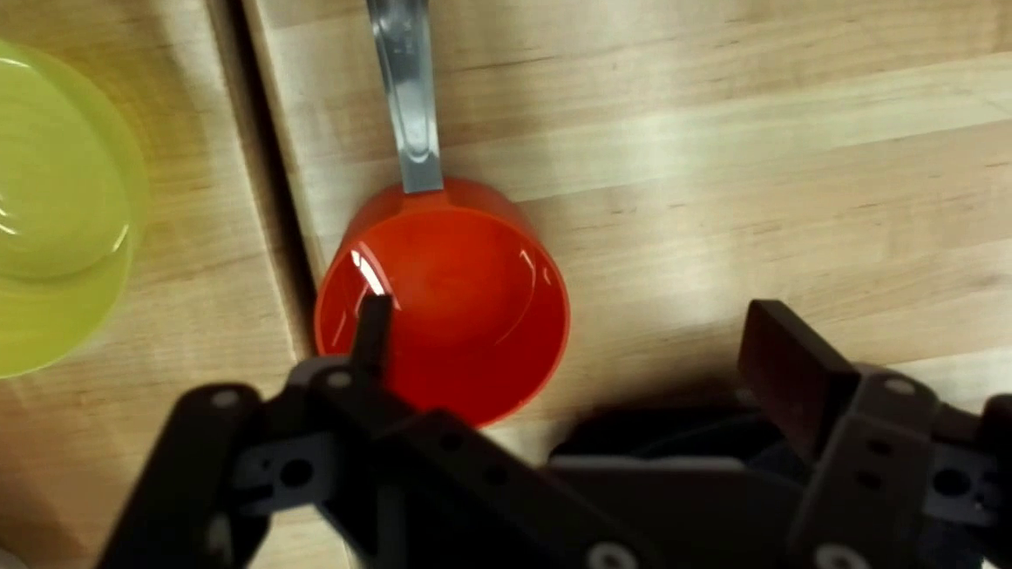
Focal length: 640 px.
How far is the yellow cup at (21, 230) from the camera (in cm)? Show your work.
True size ≈ 11.1 cm
Opposite edges: (21, 48), (21, 373)
Apparent size = 373 - 48 = 325 px
Distance = focal length · true size / apparent size = 640 · 11.1 / 325 = 21.9 cm
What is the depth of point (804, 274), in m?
0.272
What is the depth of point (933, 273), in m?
0.274
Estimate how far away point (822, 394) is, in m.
0.127
